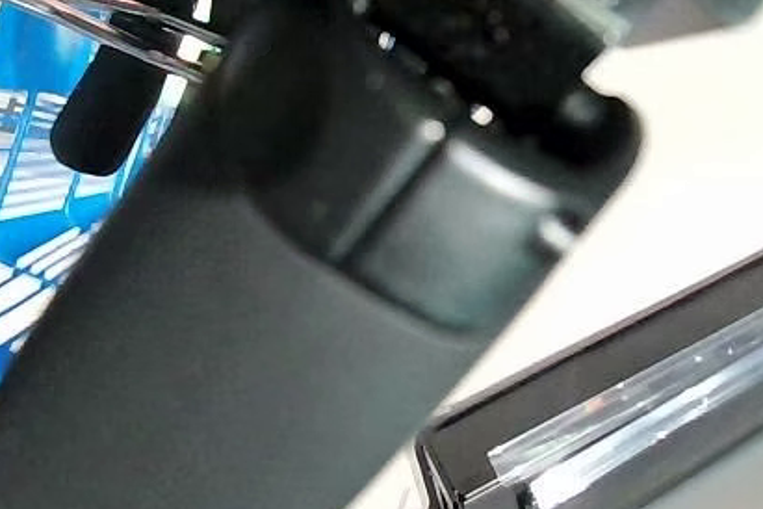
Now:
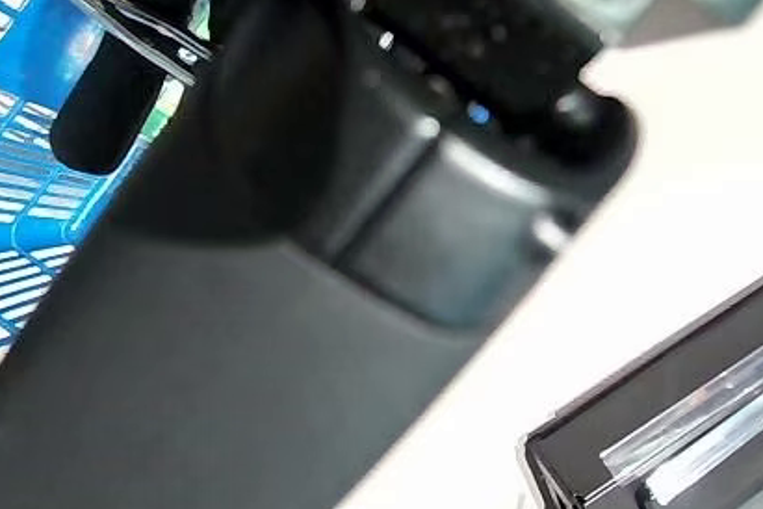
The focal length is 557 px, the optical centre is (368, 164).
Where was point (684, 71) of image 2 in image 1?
[621, 72]
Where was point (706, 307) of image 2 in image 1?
[614, 319]
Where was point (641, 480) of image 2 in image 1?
[525, 483]
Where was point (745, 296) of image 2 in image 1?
[653, 312]
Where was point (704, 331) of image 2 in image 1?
[609, 342]
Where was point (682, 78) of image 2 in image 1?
[618, 79]
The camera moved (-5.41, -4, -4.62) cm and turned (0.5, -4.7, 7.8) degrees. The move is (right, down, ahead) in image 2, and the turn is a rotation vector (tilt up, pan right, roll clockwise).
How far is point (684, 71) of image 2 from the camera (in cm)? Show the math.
Match in image 1: (621, 72)
Lens distortion: small
Corrected for the turn = (621, 72) rotated by (-0.5, 4.7, -7.8) degrees = (662, 35)
Disparity in y = 35 - 71 = -36 px
Pixels from centre = 35 - 164 = -129 px
Depth = (focal length * move down - pixels from centre * move ahead) / disparity = (557 * (-4) - (-129) * (-4.62)) / (-36) = (-2228 - 595.98) / (-36) = -2823.98 / (-36) = 78.4 cm
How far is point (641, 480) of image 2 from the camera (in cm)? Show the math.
Match in image 1: (525, 483)
Lens distortion: small
Corrected for the turn = (525, 483) rotated by (-0.5, 4.7, -7.8) degrees = (621, 471)
Disparity in x = 621 - 641 = -20 px
Pixels from centre = 621 - 368 = 253 px
Depth = (focal length * move right - pixels from centre * move ahead) / disparity = (557 * (-5.41) - 253 * (-4.62)) / (-20) = (-3013.37 - (-1168.86)) / (-20) = -1844.51 / (-20) = 92.2 cm
